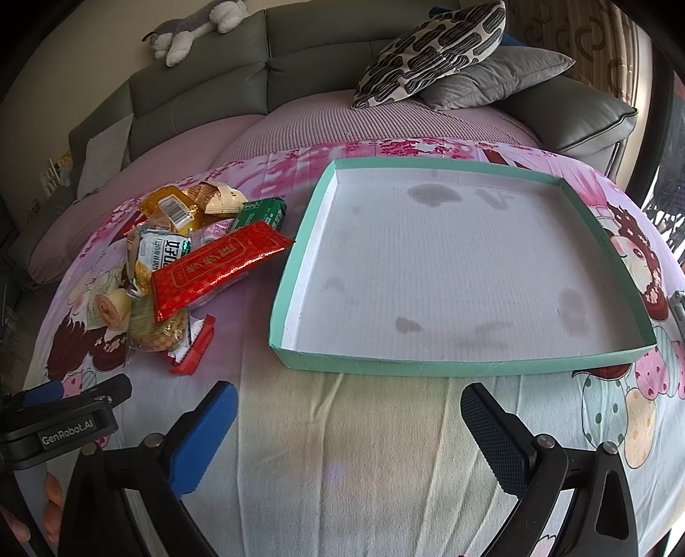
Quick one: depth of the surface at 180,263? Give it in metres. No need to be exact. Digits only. 0.18
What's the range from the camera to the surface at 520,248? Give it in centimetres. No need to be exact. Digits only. 20
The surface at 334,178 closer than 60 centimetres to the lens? yes
